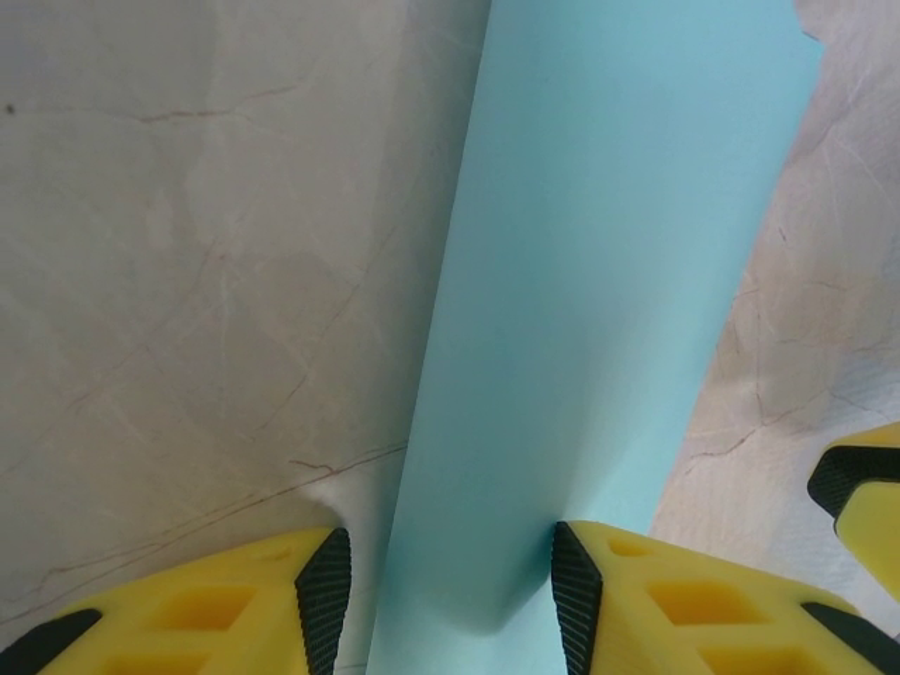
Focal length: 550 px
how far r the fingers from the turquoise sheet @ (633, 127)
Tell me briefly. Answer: 0.075 metres from the fingertips.
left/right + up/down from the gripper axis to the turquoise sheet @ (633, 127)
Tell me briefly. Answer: Move 0.030 metres right and 0.064 metres up.
